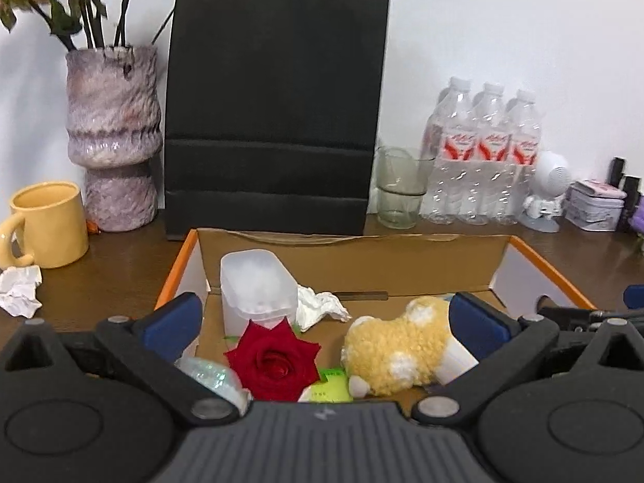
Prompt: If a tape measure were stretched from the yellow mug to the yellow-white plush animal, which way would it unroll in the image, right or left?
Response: Right

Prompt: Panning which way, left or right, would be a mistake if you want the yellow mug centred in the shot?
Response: Right

